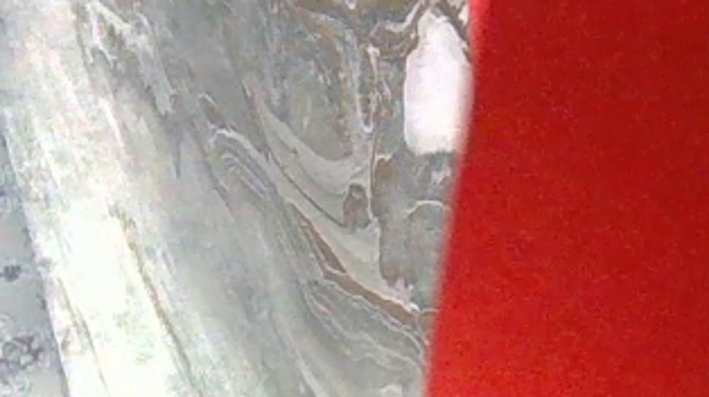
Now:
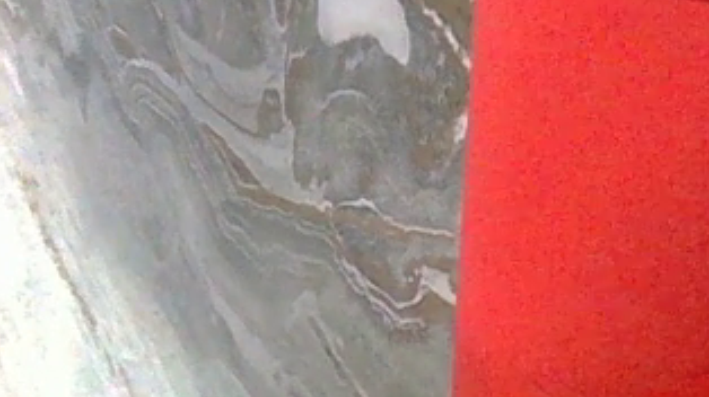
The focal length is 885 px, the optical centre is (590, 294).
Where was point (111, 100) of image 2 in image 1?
[202, 163]
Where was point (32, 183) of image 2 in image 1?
[130, 223]
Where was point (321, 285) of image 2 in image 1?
[408, 381]
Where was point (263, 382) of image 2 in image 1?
out of view
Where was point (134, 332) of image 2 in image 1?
[226, 381]
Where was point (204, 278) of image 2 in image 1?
[292, 347]
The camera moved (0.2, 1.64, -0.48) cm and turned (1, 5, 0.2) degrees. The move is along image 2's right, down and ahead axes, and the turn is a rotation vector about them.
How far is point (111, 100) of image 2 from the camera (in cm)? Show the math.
In image 1: (202, 163)
Lens distortion: small
With the camera's turn undone = (202, 163) rotated by (-1, -5, -0.2) degrees = (107, 175)
Shift in y = 175 - 100 = 75 px
Pixels from centre = 175 - 294 = -119 px
Depth = (focal length × move down - pixels from centre × move ahead) / shift = (885 × 1.64 - (-119) × (-0.48)) / 75 = (1451.4 - 57.12) / 75 = 1394.28 / 75 = 18.6 cm
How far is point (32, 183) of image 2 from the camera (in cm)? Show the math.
In image 1: (130, 223)
Lens distortion: small
With the camera's turn undone = (130, 223) rotated by (-1, -5, -0.2) degrees = (27, 237)
Shift in y = 237 - 183 = 54 px
Pixels from centre = 237 - 294 = -57 px
Depth = (focal length × move down - pixels from centre × move ahead) / shift = (885 × 1.64 - (-57) × (-0.48)) / 54 = (1451.4 - 27.36) / 54 = 1424.04 / 54 = 26.4 cm
